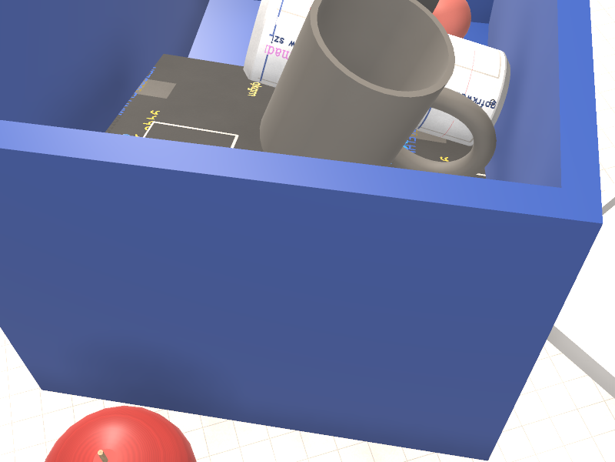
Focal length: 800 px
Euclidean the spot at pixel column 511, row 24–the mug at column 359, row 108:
20.7 centimeters
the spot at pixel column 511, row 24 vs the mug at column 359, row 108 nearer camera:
the mug at column 359, row 108
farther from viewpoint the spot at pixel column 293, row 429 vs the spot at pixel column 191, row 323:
the spot at pixel column 293, row 429
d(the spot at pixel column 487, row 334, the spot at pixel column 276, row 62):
17.2 centimeters
